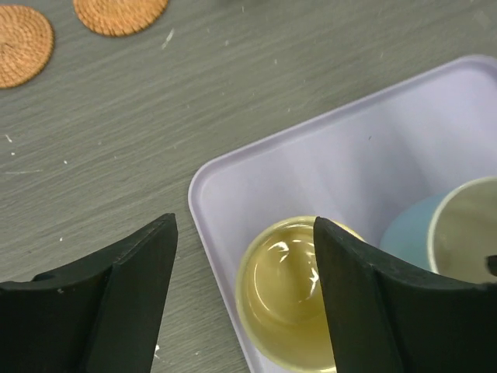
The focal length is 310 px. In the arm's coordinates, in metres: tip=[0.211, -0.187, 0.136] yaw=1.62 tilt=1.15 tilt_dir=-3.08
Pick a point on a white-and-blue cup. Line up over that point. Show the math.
White-and-blue cup: pixel (464, 233)
Where the gripper would land: (249, 242)
Offset right in the image ≈ 0.157 m
Offset up in the image ≈ 0.003 m
Image right, in the arm's axes = (cos(yaw), sin(yaw)) = (cos(1.62), sin(1.62)) = (-0.049, 0.999)
Image up, in the arm's axes = (-sin(yaw), cos(yaw)) = (-0.999, -0.049)
Move = offset right · image right + offset up · image up = 0.157 · (-0.049, 0.999) + 0.003 · (-0.999, -0.049) = (-0.011, 0.157) m
Target = tip + move = (0.211, -0.187) + (-0.011, 0.157) = (0.200, -0.030) m
Length of the move = √((-0.011)² + 0.157²) = 0.157 m
Lined up before the move (within 0.02 m)? 0.157 ≥ 0.02, so no
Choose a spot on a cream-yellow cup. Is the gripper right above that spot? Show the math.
Cream-yellow cup: pixel (280, 306)
Where the gripper would land: (249, 242)
Offset right in the image ≈ 0.021 m
Offset up in the image ≈ -0.044 m
Image right, in the arm's axes = (cos(yaw), sin(yaw)) = (cos(1.62), sin(1.62)) = (-0.049, 0.999)
Image up, in the arm's axes = (-sin(yaw), cos(yaw)) = (-0.999, -0.049)
Move = offset right · image right + offset up · image up = 0.021 · (-0.049, 0.999) + (-0.044) · (-0.999, -0.049) = (0.043, 0.023) m
Target = tip + move = (0.211, -0.187) + (0.043, 0.023) = (0.254, -0.164) m
Length of the move = √(0.043² + 0.023²) = 0.049 m
Lined up (within 0.02 m)? 0.049 ≥ 0.02, so no
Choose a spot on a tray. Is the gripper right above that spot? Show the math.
Tray: pixel (352, 166)
Where the gripper would land: (249, 242)
Offset right in the image ≈ 0.092 m
Offset up in the image ≈ 0.067 m
Image right, in the arm's axes = (cos(yaw), sin(yaw)) = (cos(1.62), sin(1.62)) = (-0.049, 0.999)
Image up, in the arm's axes = (-sin(yaw), cos(yaw)) = (-0.999, -0.049)
Move = offset right · image right + offset up · image up = 0.092 · (-0.049, 0.999) + 0.067 · (-0.999, -0.049) = (-0.071, 0.089) m
Target = tip + move = (0.211, -0.187) + (-0.071, 0.089) = (0.140, -0.098) m
Length of the move = √((-0.071)² + 0.089²) = 0.114 m
Lined up (within 0.02 m)? 0.114 ≥ 0.02, so no
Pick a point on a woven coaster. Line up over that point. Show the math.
Woven coaster: pixel (107, 17)
Where the gripper would land: (249, 242)
Offset right in the image ≈ -0.149 m
Offset up in the image ≈ 0.231 m
Image right, in the arm's axes = (cos(yaw), sin(yaw)) = (cos(1.62), sin(1.62)) = (-0.049, 0.999)
Image up, in the arm's axes = (-sin(yaw), cos(yaw)) = (-0.999, -0.049)
Move = offset right · image right + offset up · image up = -0.149 · (-0.049, 0.999) + 0.231 · (-0.999, -0.049) = (-0.223, -0.160) m
Target = tip + move = (0.211, -0.187) + (-0.223, -0.160) = (-0.012, -0.347) m
Length of the move = √((-0.223)² + (-0.160)²) = 0.274 m
Lined up before the move (within 0.02 m)? 0.274 ≥ 0.02, so no
